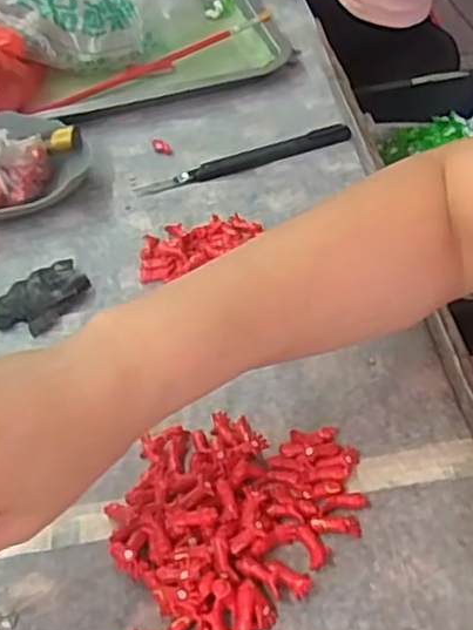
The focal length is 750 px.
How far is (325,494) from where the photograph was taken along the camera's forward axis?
0.35 meters

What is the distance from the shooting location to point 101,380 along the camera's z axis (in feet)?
0.91

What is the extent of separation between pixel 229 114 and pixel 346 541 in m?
0.39

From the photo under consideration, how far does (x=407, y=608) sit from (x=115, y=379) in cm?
15.4

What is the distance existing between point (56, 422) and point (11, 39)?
0.45 meters

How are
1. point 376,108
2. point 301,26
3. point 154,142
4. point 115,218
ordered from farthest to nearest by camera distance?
point 376,108
point 301,26
point 154,142
point 115,218

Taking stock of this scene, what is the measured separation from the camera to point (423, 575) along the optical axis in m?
0.32

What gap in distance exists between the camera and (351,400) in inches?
15.39

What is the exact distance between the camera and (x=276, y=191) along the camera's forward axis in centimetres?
52.4

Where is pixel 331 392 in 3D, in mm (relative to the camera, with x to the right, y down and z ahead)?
(50, 41, 397)

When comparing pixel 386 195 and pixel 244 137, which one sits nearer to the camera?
pixel 386 195

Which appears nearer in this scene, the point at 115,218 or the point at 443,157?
the point at 443,157

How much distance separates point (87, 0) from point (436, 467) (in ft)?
1.61

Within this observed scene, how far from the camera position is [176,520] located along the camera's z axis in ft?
1.10

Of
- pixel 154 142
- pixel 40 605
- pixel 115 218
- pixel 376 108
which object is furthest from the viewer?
pixel 376 108

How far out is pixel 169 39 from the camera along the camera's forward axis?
0.70 m

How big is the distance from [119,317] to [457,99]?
81.7 centimetres

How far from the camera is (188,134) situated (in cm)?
58.8

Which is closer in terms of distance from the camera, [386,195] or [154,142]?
[386,195]

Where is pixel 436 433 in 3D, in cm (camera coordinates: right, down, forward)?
(9.9, 5.9, 37.2)

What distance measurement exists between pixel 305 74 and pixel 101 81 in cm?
18.2

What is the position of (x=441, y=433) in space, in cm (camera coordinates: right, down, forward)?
(10.2, 5.9, 37.1)

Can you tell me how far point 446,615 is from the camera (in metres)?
0.31
